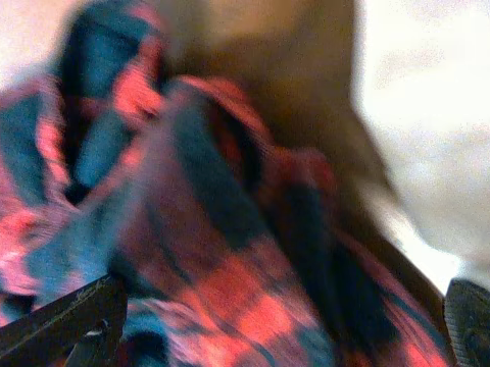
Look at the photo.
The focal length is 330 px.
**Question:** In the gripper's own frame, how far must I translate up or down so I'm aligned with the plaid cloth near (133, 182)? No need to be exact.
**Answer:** Up 3 cm.

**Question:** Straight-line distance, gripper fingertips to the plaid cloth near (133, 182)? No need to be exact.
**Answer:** ~5 cm.

